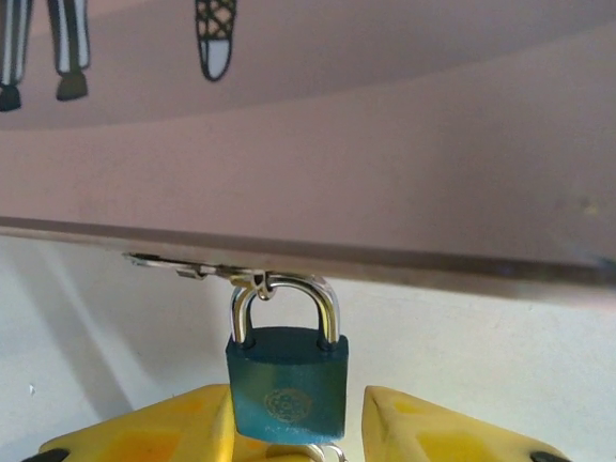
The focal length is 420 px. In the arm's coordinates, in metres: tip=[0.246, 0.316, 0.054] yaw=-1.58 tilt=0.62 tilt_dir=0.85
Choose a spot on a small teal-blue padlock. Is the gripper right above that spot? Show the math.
Small teal-blue padlock: at (287, 385)
Spot straight below the gripper: (299, 406)
Offset right in the image ≈ 0.002 m
Offset up in the image ≈ 0.008 m
Image right, in the arm's axes = (cos(yaw), sin(yaw)) = (cos(-1.58), sin(-1.58)) = (-0.009, -1.000)
Image up, in the arm's axes = (-sin(yaw), cos(yaw)) = (1.000, -0.009)
Move = offset right · image right + offset up · image up = 0.002 · (-0.009, -1.000) + 0.008 · (1.000, -0.009) = (0.008, -0.002) m
Target = tip + move = (0.246, 0.316) + (0.008, -0.002) = (0.254, 0.314) m
Distance to move = √(0.008² + (-0.002)²) = 0.008 m
Lined up (within 0.02 m)? 0.008 < 0.02, so yes
